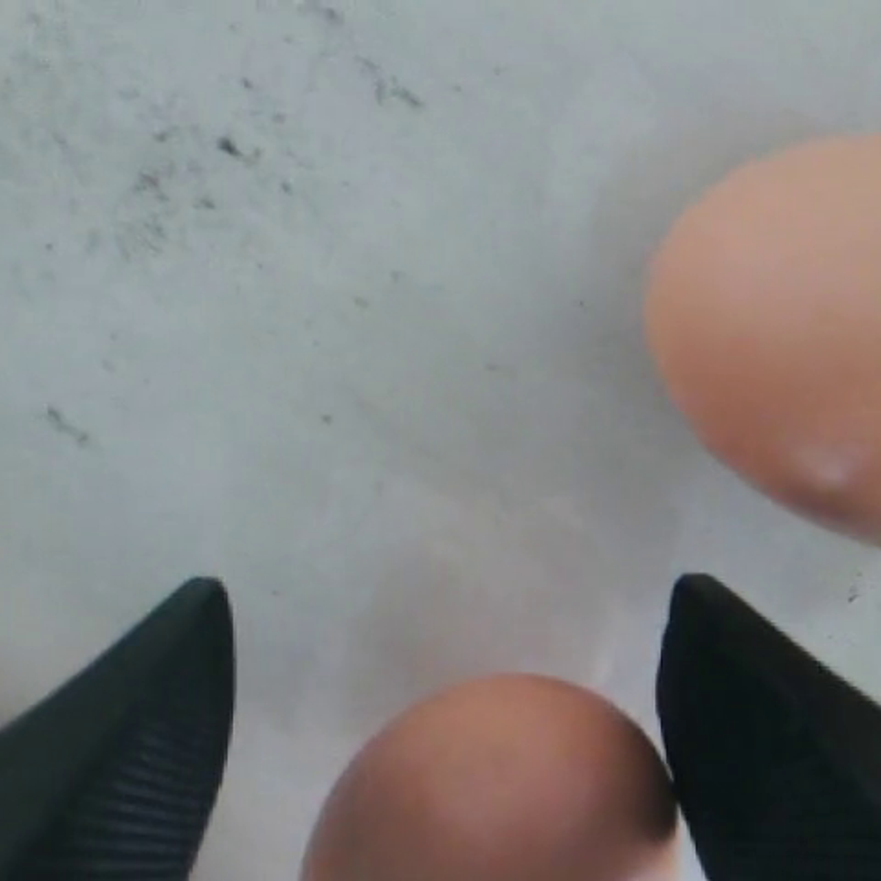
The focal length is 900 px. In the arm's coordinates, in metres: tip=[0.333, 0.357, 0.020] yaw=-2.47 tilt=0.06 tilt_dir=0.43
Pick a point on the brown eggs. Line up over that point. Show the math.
Brown eggs: at (501, 780)
Where the gripper would land: (455, 642)
Error right in the image ≈ 0.007 m
Error up in the image ≈ -0.001 m
Image right, in the arm's axes = (cos(yaw), sin(yaw)) = (cos(-2.47), sin(-2.47)) = (-0.783, -0.622)
Image up, in the arm's axes = (-sin(yaw), cos(yaw)) = (0.622, -0.783)
Move = error right · image right + error up · image up = 0.007 · (-0.783, -0.622) + (-0.001) · (0.622, -0.783) = (-0.006, -0.004) m
Target = tip + move = (0.333, 0.357) + (-0.006, -0.004) = (0.327, 0.353) m
Distance to move = √((-0.006)² + (-0.004)²) = 0.007 m
Lined up before the move (within 0.02 m)? 0.007 < 0.02, so yes
